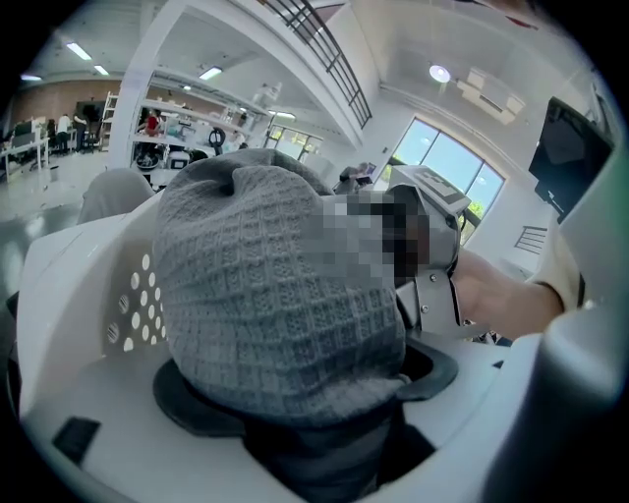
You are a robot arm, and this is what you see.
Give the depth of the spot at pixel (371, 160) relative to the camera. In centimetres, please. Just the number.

416

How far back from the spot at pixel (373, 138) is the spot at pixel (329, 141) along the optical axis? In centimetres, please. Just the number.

65

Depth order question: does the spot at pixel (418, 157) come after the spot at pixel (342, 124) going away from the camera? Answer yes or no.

yes

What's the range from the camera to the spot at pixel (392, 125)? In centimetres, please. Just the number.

356

